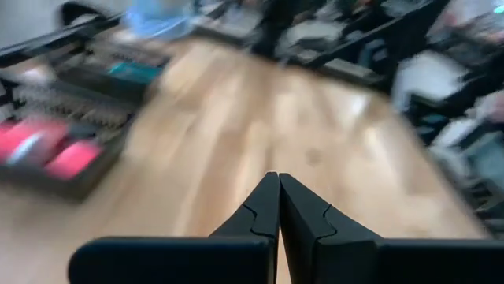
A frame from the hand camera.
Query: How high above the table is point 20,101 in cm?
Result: It's 2.8 cm up.
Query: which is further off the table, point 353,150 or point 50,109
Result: It's point 50,109.
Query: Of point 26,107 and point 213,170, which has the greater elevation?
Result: Point 26,107 is higher.
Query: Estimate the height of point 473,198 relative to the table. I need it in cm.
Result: Its height is 2.2 cm.
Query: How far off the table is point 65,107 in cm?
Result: Its height is 3.4 cm.
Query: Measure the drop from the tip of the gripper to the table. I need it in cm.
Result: I'd estimate 15.5 cm.
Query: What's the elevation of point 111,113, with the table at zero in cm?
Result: It's 4.0 cm up.
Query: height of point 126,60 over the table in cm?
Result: It's 2.5 cm up.
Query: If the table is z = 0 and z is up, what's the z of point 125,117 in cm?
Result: Its height is 4.0 cm.
